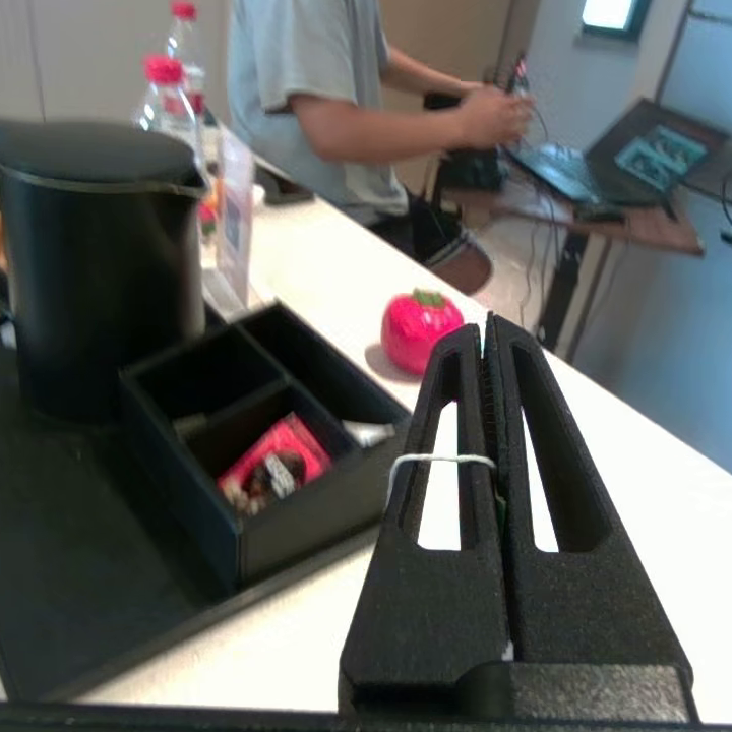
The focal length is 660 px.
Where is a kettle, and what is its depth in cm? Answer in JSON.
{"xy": [83, 254], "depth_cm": 40.0}
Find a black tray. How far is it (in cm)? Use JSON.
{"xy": [32, 570], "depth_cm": 36.4}
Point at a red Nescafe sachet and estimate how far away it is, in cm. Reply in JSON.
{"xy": [276, 471], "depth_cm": 39.5}
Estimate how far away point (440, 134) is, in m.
1.103
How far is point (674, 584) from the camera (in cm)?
43.3
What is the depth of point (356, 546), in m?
0.411
